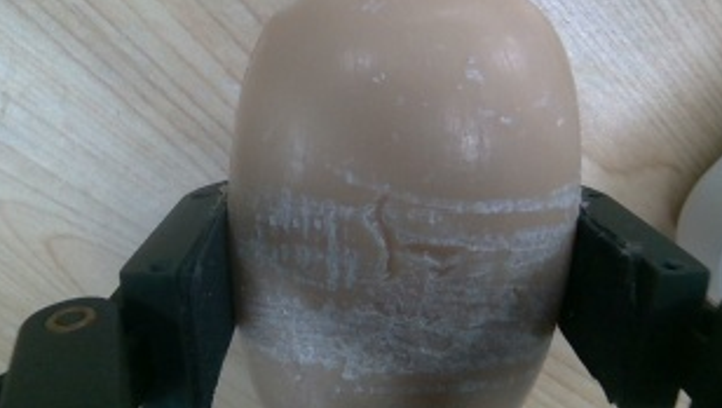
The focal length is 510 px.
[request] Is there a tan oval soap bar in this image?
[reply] yes
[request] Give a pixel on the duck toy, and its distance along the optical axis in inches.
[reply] This image doesn't seem to have a duck toy in it.
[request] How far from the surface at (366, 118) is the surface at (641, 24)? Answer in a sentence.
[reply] The direct distance between the surface at (641, 24) and the surface at (366, 118) works out to 4 inches.
